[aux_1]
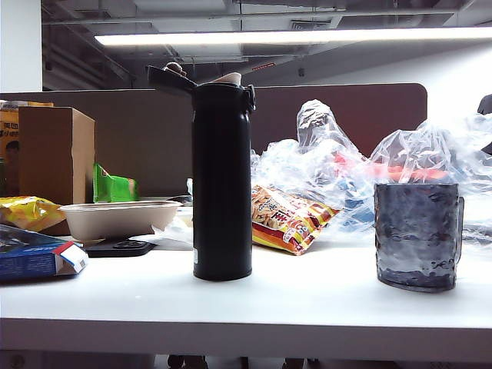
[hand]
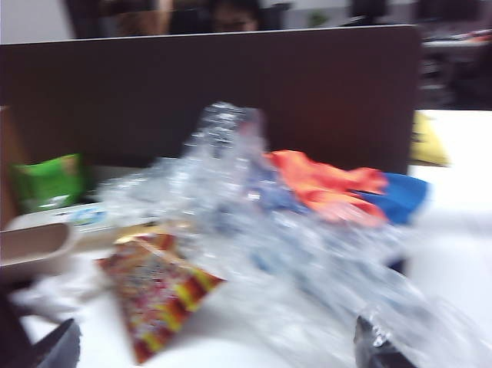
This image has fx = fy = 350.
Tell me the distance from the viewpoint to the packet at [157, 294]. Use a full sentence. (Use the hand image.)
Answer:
The camera sees the packet at [157, 294] at a depth of 468 mm.
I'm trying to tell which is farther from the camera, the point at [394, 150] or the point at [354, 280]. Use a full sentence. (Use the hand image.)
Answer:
Between the point at [394, 150] and the point at [354, 280], the object deeper in the scene is the point at [394, 150].
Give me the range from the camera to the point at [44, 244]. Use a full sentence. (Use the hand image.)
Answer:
The range from the camera to the point at [44, 244] is 634 mm.
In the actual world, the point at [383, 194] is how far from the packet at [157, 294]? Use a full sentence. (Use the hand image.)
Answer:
Between the point at [383, 194] and the packet at [157, 294], the distance is 385 mm.
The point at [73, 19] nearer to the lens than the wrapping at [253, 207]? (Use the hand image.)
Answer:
no
